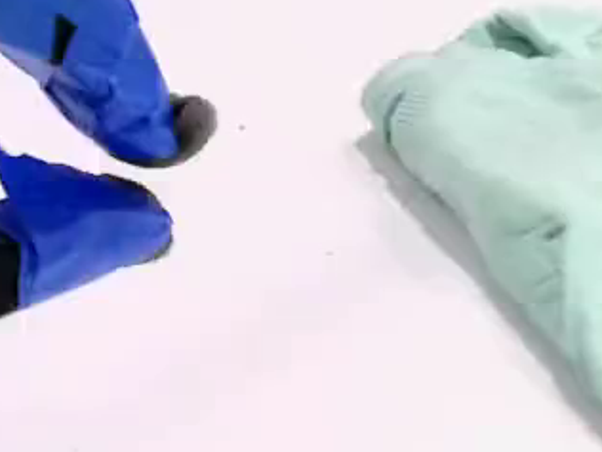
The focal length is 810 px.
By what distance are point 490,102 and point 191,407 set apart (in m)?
0.098

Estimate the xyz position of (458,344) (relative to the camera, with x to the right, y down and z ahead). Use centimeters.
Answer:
(2.9, 2.4, 15.7)

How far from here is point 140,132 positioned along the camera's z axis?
106 millimetres

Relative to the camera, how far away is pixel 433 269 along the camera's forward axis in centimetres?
18.1

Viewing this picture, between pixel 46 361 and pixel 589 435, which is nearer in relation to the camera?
pixel 589 435

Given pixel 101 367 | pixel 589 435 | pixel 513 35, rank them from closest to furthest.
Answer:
pixel 589 435 < pixel 101 367 < pixel 513 35

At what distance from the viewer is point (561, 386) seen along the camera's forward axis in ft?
0.464

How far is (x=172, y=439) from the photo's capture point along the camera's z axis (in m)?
0.148

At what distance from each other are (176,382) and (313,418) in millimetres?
32

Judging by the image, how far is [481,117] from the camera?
18.2 centimetres

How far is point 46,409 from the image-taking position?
163mm

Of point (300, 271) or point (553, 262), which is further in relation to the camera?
point (300, 271)

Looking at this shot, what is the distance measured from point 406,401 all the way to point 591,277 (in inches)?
1.52

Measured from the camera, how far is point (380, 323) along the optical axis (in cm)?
16.7

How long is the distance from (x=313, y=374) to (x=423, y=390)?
0.071 feet

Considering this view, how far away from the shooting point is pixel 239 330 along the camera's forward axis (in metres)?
0.174

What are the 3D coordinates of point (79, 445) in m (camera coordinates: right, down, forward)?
(-0.042, 0.045, 0.152)

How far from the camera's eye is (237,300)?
185mm

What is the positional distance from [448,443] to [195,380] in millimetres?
53

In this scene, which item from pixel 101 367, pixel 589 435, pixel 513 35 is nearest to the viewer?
pixel 589 435

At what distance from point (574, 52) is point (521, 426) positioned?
121mm

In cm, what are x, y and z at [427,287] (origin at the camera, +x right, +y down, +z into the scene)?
(2.7, 1.4, 17.6)
